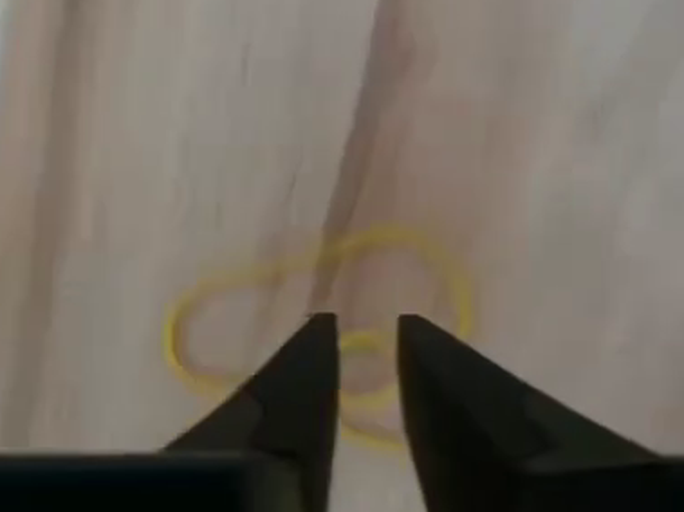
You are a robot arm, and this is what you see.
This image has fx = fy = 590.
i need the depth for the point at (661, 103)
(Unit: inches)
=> about 6 inches
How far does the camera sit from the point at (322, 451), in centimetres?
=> about 8 centimetres
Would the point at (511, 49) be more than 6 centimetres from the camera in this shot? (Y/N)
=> Y
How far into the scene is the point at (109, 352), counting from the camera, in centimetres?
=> about 15 centimetres
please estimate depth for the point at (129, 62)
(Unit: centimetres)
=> about 15 centimetres
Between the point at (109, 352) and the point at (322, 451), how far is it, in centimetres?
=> about 10 centimetres
